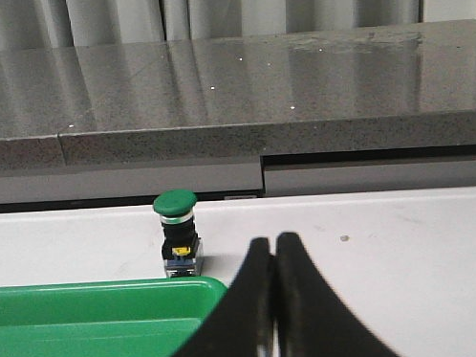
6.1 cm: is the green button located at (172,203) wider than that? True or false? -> false
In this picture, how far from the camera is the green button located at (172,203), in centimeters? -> 41.0
